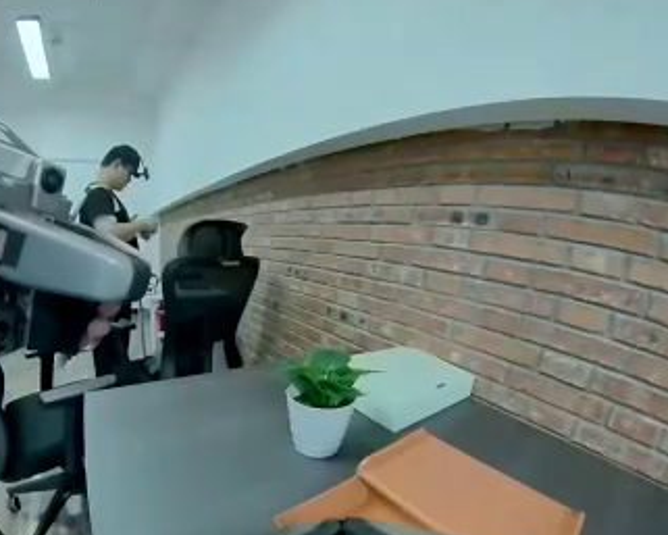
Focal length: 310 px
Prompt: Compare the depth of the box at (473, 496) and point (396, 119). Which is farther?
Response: That would be point (396, 119).

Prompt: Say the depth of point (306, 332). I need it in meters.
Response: 1.342 meters or so.

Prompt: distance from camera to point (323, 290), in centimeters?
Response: Close to 127.0 centimeters.

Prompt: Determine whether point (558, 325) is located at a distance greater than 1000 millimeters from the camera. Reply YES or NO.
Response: NO.

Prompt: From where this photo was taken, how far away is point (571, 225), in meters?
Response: The camera is 0.607 meters from point (571, 225).

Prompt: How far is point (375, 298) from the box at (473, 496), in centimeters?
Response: That's roughly 77.9 centimeters.

